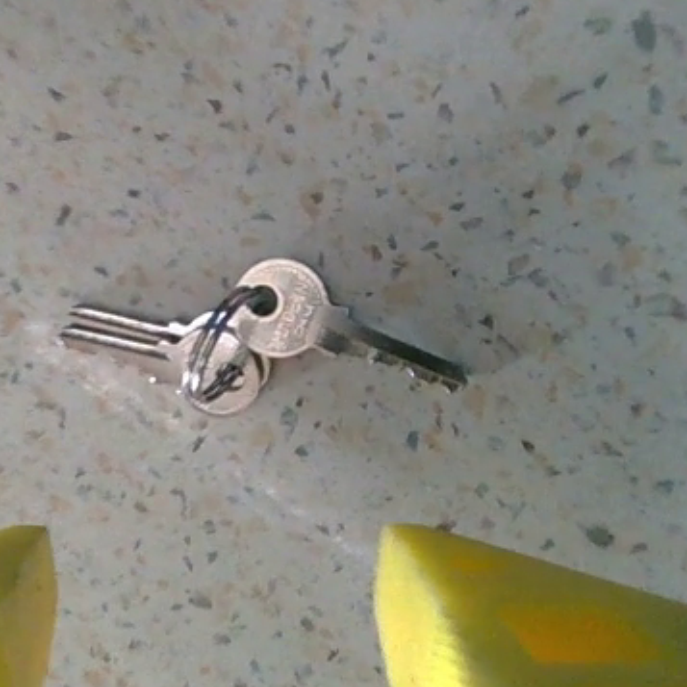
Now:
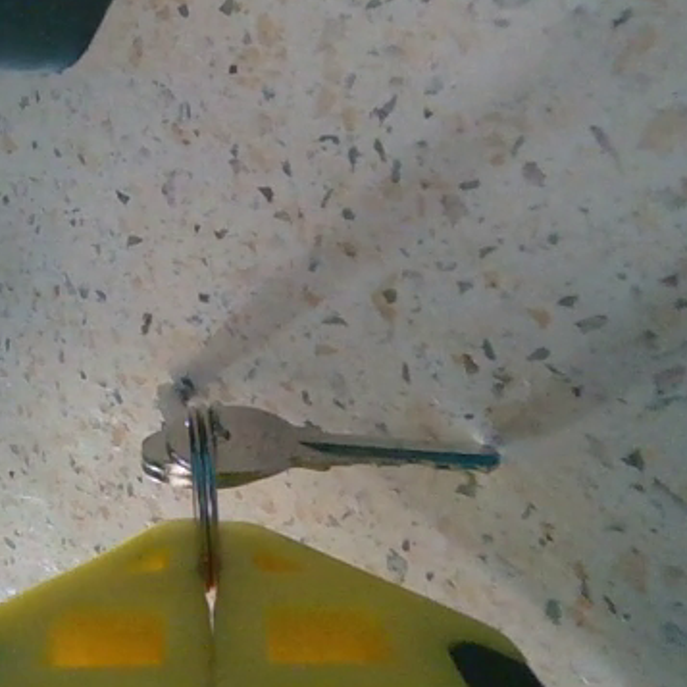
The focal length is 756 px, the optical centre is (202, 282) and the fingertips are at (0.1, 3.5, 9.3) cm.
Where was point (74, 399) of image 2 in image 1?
out of view
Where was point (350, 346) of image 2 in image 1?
[273, 238]
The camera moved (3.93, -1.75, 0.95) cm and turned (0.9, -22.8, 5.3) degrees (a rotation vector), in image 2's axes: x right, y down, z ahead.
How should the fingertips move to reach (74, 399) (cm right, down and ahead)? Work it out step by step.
Match in image 1: out of view, so can't triangulate
Depth ≈ 15.0 cm
Right of the camera = (x − centre x) × depth ÷ focal length = (74 − 202) × 15.0 ÷ 756 = -2.5 cm
Down from the camera = (y − centre y) × depth ÷ focal length = (399 − 282) × 15.0 ÷ 756 = 2.3 cm
Offset = (right, down, depth) − fingertips = (-2.5, 2.3, 15.0) − (0.1, 3.5, 9.3) = (-2.6, -1.2, 5.7) cm
Between the fingers? no
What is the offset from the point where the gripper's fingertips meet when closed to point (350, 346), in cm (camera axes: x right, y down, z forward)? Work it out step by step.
Match in image 1: (273, 238)
Lens distortion: small
Without the rotation = (273, 238) rotated by (-0.9, 22.8, -5.3) degrees = (601, 223)
Disparity in x = 601 − 350 = 251 px
Pixels from centre = 601 − 202 = 399 px
Depth = (focal length × move right − pixels from centre × move ahead) ÷ disparity = (756 × 3.93 − 399 × 0.95) ÷ 251 = (2971.08 − 379.05) ÷ 251 = 2592.03 ÷ 251 = 10.3 cm
Right of the camera = (x − centre x) × depth ÷ focal length = (350 − 202) × 10.3 ÷ 756 = 2.0 cm
Down from the camera = (y − centre y) × depth ÷ focal length = (346 − 282) × 10.3 ÷ 756 = 0.9 cm
Offset = (right, down, depth) − fingertips = (2.0, 0.9, 10.3) − (0.1, 3.5, 9.3) = (1.9, -2.6, 1.0) cm
Between the fingers? no
